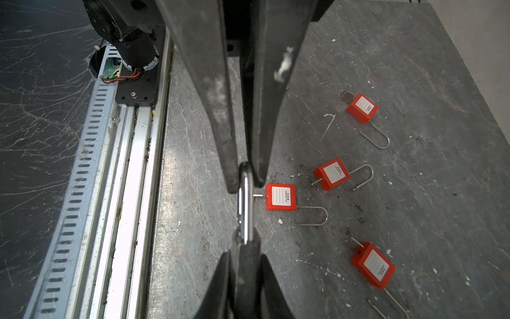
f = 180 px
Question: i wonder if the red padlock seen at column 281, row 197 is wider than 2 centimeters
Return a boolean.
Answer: True

